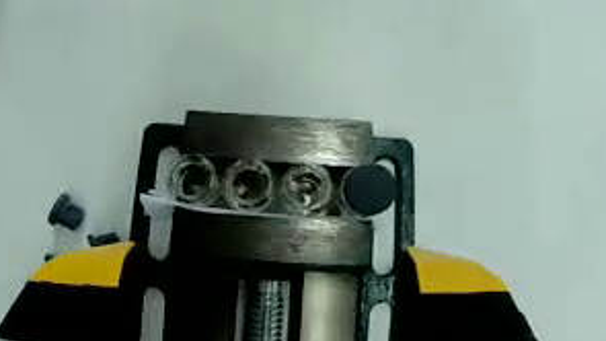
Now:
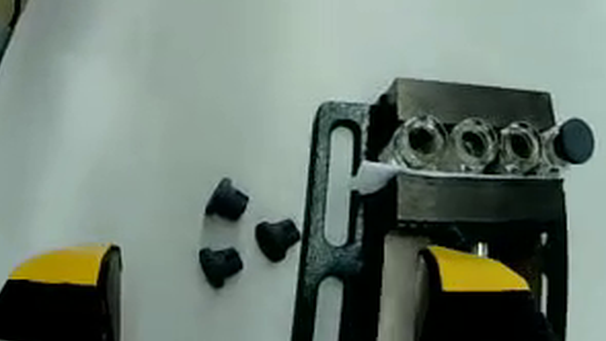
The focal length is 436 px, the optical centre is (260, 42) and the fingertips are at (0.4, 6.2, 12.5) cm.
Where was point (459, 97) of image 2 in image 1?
[250, 132]
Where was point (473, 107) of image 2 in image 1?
[264, 144]
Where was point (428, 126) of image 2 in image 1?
[200, 163]
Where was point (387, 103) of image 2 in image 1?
[184, 134]
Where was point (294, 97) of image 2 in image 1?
[130, 118]
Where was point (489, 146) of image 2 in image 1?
[269, 187]
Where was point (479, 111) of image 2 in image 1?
[269, 148]
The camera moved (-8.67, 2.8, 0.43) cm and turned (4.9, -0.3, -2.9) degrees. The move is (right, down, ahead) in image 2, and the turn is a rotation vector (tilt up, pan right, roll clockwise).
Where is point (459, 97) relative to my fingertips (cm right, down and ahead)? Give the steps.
Match in image 1: (250, 132)
Lens distortion: too large to triangulate
Estimated depth ≈ 16.5 cm
Right of the camera ≈ 8.1 cm
Down from the camera ≈ 2.3 cm
From the fingertips = (right, down, depth) − fingertips = (8.1, 2.3, 16.5) − (0.4, 6.2, 12.5) = (7.7, -3.9, 4.0) cm
Between the fingers? no
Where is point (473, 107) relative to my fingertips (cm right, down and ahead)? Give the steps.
Match in image 1: (264, 144)
Lens distortion: too large to triangulate
Estimated depth ≈ 16.2 cm
Right of the camera ≈ 8.7 cm
Down from the camera ≈ 2.7 cm
From the fingertips = (right, down, depth) − fingertips = (8.7, 2.7, 16.2) − (0.4, 6.2, 12.5) = (8.3, -3.5, 3.7) cm
Between the fingers? no
